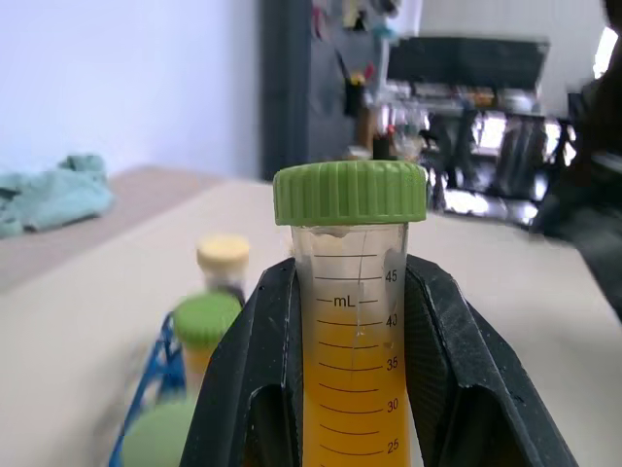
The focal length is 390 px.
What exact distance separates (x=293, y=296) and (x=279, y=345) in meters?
0.02

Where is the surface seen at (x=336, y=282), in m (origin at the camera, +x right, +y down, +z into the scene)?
(0.006, 0.010, 0.081)

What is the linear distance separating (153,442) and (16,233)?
1.696 feet

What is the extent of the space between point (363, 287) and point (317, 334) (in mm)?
15

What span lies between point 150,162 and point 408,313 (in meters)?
0.84

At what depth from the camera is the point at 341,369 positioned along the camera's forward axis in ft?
0.28

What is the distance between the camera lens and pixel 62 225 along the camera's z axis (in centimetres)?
53.7

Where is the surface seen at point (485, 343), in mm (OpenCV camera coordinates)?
(29, 18, 64)

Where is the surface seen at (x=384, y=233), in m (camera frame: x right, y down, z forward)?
(0.015, 0.000, 0.079)

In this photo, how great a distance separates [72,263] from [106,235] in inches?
2.94

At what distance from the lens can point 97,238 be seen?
0.51 metres

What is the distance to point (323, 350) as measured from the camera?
0.09 metres

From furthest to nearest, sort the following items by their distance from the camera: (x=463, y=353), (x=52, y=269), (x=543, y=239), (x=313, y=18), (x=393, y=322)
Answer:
(x=313, y=18) → (x=543, y=239) → (x=52, y=269) → (x=393, y=322) → (x=463, y=353)

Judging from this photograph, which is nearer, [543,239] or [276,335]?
[276,335]

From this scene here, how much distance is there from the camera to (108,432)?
254 mm

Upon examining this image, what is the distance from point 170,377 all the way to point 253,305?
0.21 meters

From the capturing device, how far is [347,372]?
0.08 meters

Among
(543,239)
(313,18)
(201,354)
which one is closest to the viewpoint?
(201,354)

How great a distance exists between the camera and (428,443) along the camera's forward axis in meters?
0.07

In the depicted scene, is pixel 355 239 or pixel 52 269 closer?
pixel 355 239

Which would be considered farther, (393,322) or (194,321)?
(194,321)

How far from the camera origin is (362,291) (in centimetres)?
8.1

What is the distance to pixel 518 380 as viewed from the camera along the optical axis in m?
0.06
